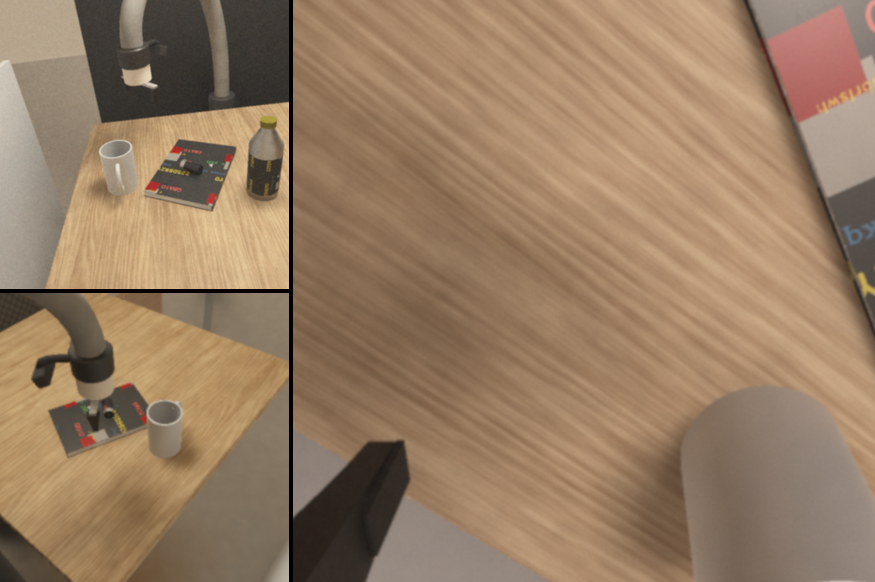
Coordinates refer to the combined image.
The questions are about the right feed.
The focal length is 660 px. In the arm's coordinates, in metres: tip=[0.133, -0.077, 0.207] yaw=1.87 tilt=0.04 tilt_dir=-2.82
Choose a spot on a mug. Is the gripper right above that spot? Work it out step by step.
Mug: at (782, 501)
Spot straight below the gripper: (660, 195)
Offset right in the picture ≈ 0.039 m
Offset up in the picture ≈ -0.090 m
Picture right, in the arm's axes = (cos(yaw), sin(yaw)) = (cos(1.87), sin(1.87)) = (-0.295, 0.956)
Picture up, in the arm's axes = (-sin(yaw), cos(yaw)) = (-0.956, -0.295)
Move = offset right × picture right + offset up × picture up = 0.039 × (-0.295, 0.956) + (-0.090) × (-0.956, -0.295) = (0.075, 0.064) m
Target = tip + move = (0.133, -0.077) + (0.075, 0.064) = (0.208, -0.013) m
Distance to move = √(0.075² + 0.064²) = 0.099 m
Lined up (within 0.02 m)? 0.099 ≥ 0.02, so no
